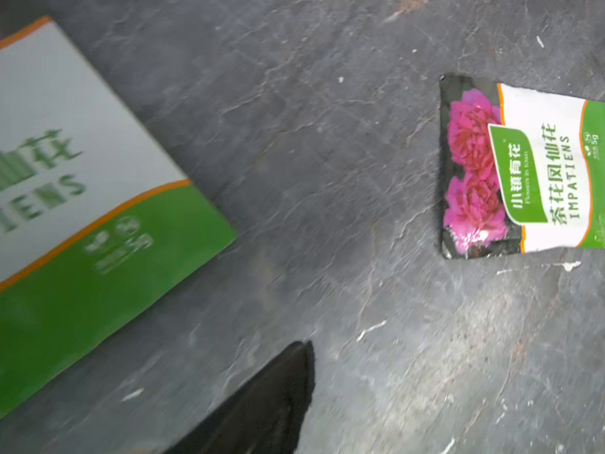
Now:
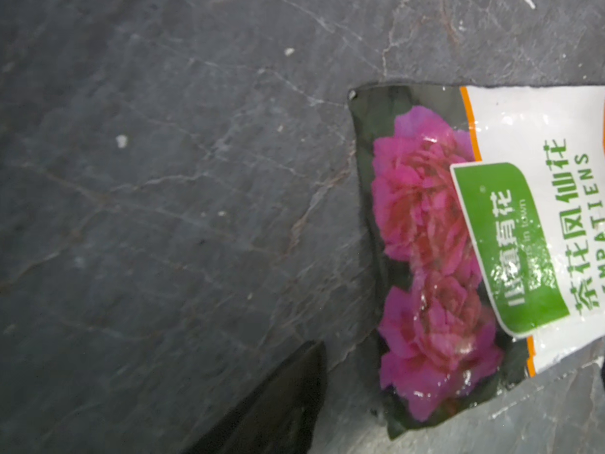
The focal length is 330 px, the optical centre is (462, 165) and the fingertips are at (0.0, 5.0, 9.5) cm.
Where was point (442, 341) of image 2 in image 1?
[476, 211]
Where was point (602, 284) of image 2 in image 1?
[570, 213]
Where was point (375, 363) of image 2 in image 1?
[441, 214]
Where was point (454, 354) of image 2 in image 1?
[482, 219]
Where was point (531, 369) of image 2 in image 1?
[522, 248]
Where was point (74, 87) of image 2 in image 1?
[326, 52]
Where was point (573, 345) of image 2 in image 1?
[549, 244]
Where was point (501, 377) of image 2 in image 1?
[505, 244]
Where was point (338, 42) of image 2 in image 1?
[437, 50]
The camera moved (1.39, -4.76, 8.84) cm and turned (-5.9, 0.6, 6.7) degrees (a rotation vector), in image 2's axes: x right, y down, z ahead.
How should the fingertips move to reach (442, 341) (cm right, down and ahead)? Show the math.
Match in image 1: (476, 211)
Lens distortion: small
Without the rotation = (476, 211) rotated by (5.9, -0.6, -6.7) degrees = (476, 175)
Disparity in y = 175 - 341 = -166 px
Pixels from centre = 175 - 165 = 10 px
Depth = (focal length × move down - pixels from centre × move ahead) / disparity = (330 × (-4.76) - 10 × 8.84) / (-166) = (-1570.8 - 88.4) / (-166) = -1659.2 / (-166) = 10.0 cm
Right of the camera ≈ -0.6 cm
Down from the camera ≈ 5.0 cm
From the fingertips = (right, down, depth) - fingertips = (-0.6, 5.0, 10.0) - (0.0, 5.0, 9.5) = (-0.6, 0.0, 0.5) cm
Would closing now pinch that exact spot? yes
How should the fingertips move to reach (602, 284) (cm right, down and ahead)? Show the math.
Match in image 1: (570, 213)
Lens distortion: small
Without the rotation = (570, 213) rotated by (5.9, -0.6, -6.7) degrees = (568, 166)
Disparity in y = 166 - 284 = -118 px
Pixels from centre = 166 - 165 = 1 px
Depth = (focal length × move down - pixels from centre × move ahead) / disparity = (330 × (-4.76) - 1 × 8.84) / (-118) = (-1570.8 - 8.84) / (-118) = -1579.64 / (-118) = 13.4 cm
Right of the camera ≈ 5.7 cm
Down from the camera ≈ 4.5 cm
From the fingertips = (right, down, depth) - fingertips = (5.7, 4.5, 13.4) - (0.0, 5.0, 9.5) = (5.7, -0.5, 3.9) cm
Would closing now pinch that exact spot? no
